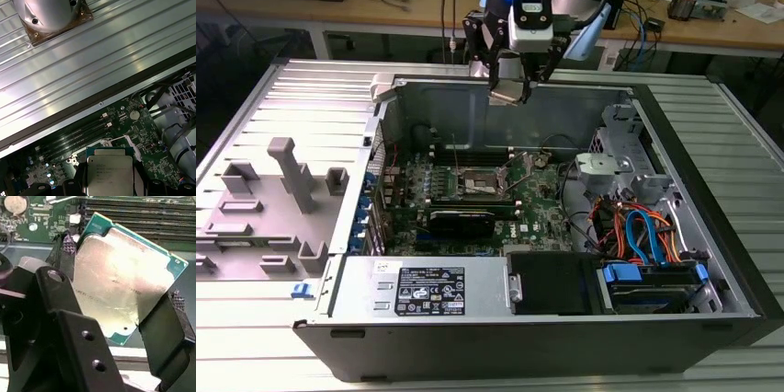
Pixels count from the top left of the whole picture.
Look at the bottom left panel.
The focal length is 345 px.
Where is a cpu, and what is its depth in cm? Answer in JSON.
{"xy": [131, 276], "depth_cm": 14.9}
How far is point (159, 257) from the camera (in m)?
0.149
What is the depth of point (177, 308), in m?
0.144
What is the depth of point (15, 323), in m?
0.114
